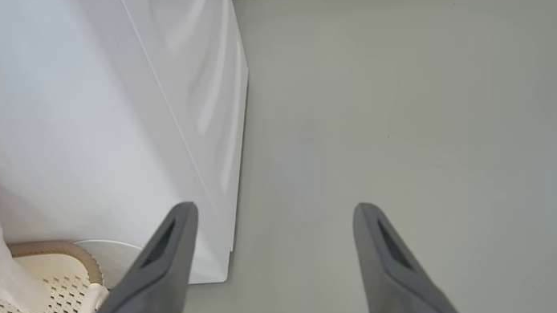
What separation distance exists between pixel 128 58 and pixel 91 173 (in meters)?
0.100

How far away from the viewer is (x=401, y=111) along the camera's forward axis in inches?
24.03

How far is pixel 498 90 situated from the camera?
0.606 meters

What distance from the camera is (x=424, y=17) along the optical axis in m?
0.787

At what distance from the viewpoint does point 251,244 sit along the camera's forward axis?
0.482 metres

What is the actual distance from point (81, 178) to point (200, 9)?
0.233 meters

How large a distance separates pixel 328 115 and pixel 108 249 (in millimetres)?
389

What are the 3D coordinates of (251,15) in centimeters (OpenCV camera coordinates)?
(-6.1, -32.4, 93.5)

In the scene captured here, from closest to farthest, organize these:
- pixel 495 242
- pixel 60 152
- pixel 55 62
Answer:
pixel 55 62 → pixel 60 152 → pixel 495 242

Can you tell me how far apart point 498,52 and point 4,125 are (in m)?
0.701

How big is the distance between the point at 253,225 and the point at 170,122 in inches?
8.96

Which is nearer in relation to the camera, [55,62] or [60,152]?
[55,62]

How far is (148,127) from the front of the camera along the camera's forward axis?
0.273m

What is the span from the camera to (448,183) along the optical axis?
1.641ft

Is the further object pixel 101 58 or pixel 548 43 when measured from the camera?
pixel 548 43

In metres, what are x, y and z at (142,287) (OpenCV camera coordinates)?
(-0.026, 0.025, 0.073)

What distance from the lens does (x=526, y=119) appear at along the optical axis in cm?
55.2

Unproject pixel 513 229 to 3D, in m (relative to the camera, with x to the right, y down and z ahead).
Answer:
(0.260, 0.082, 0.439)

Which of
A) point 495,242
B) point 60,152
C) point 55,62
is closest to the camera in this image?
point 55,62

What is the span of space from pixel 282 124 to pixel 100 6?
426mm

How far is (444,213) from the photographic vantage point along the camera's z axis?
18.54 inches

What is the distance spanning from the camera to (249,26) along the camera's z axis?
897 mm

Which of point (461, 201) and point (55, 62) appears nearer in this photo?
point (55, 62)
